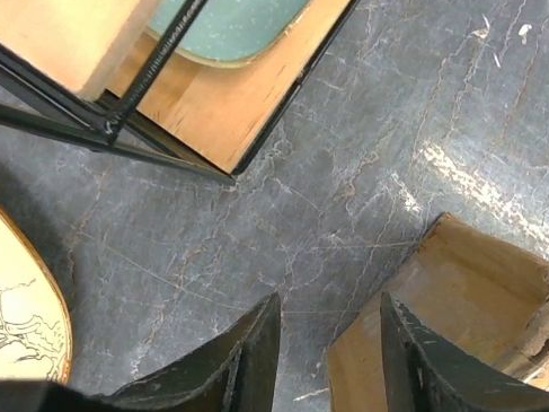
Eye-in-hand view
[request] Would the gripper have to move left or right to meet the round wooden disc seen at (18, 317)? Answer in a sentence.
[reply] The lateral correction needed for the round wooden disc seen at (18, 317) is to the left.
[request] What's the approach-axis offset to the green dish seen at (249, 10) from the fingertips? Answer in a sentence.
[reply] Along the gripper's pointing direction, the green dish lies ahead of the fingertips by 14.6 cm.
[request] Would a 6.6 cm advance of the TCP along its approach vector fall short of the round wooden disc seen at (18, 317)? (Y/N)
[reply] N.
[request] Exercise: find the lateral displacement from the fingertips to the green dish. Answer in a sentence.
[reply] The left-right offset of the green dish with respect to the end effector is 4.0 cm to the left.
